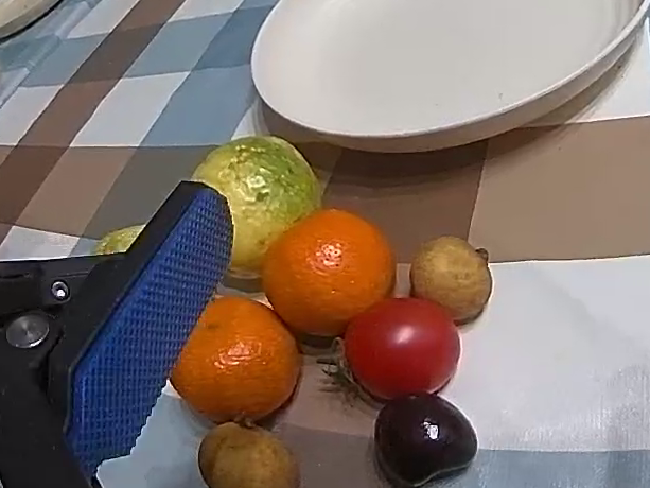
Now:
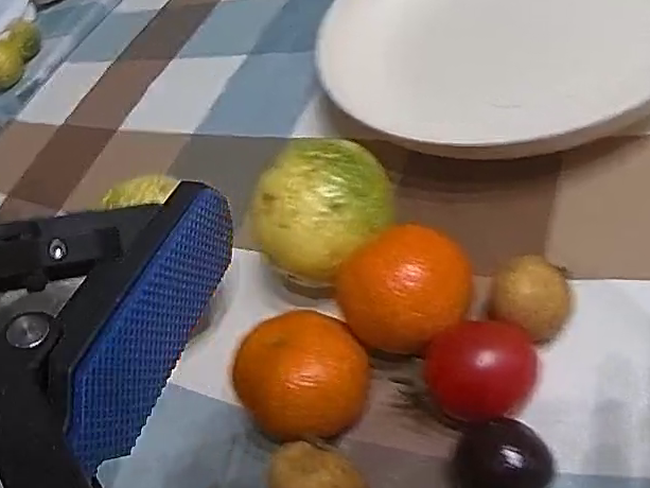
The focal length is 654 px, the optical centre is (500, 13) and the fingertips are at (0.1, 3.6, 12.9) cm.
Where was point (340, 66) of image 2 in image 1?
[274, 74]
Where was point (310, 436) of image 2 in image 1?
[240, 417]
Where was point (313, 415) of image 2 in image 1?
[242, 396]
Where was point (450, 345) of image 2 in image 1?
[369, 323]
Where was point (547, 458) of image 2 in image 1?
[467, 432]
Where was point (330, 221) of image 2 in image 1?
[257, 210]
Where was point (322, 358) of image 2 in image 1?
[250, 340]
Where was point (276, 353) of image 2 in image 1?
[205, 337]
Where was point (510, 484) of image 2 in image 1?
[433, 458]
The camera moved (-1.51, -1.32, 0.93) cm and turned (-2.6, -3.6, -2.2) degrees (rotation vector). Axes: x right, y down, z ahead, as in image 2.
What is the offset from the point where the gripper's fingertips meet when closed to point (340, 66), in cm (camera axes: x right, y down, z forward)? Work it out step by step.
Match in image 1: (274, 74)
Lens distortion: small
With the camera's turn undone = (274, 74) rotated by (2.6, 3.6, 2.2) degrees = (318, 36)
Shift in y = 36 − 66 = -30 px
Pixels from centre = 36 − 13 = 23 px
Depth = (focal length × move down − pixels from centre × move ahead) ÷ shift = (654 × (-1.32) − 23 × 0.93) ÷ (-30) = (-863.28 − 21.39) ÷ (-30) = -884.67 ÷ (-30) = 29.5 cm
Right of the camera ≈ -7.4 cm
Down from the camera ≈ 2.4 cm
Offset = (right, down, depth) − fingertips = (-7.4, 2.4, 29.5) − (0.1, 3.6, 12.9) = (-7.5, -1.2, 16.6) cm
Between the fingers? no
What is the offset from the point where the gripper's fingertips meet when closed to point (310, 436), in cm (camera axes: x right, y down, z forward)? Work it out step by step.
Match in image 1: (240, 417)
Lens distortion: large, but it mostly cancels out here
With the camera's turn undone = (240, 417) rotated by (2.6, 3.6, 2.2) degrees = (279, 360)
Shift in y = 360 − 436 = -76 px
Pixels from centre = 360 − 13 = 347 px
Depth = (focal length × move down − pixels from centre × move ahead) ÷ shift = (654 × (-1.32) − 347 × 0.93) ÷ (-76) = (-863.28 − 322.71) ÷ (-76) = -1185.99 ÷ (-76) = 15.6 cm
Right of the camera ≈ -5.6 cm
Down from the camera ≈ 12.3 cm
Offset = (right, down, depth) − fingertips = (-5.6, 12.3, 15.6) − (0.1, 3.6, 12.9) = (-5.7, 8.7, 2.7) cm
Between the fingers? no
